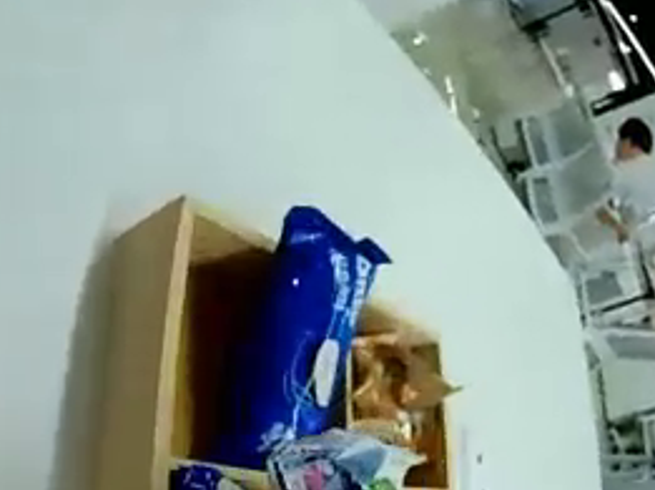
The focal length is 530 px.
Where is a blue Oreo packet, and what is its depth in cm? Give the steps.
Location: (289, 368)
Opposite edges: (252, 330), (348, 359)
Span in the image = √((348 - 252)² + (359 - 330)²) = 100 px
True span ≈ 4.2 cm
Depth = focal length × true span / span in the image = 530 × 4.2 / 100 = 22.3 cm
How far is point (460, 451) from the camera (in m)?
0.41
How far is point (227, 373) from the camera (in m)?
0.22
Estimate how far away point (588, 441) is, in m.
0.80
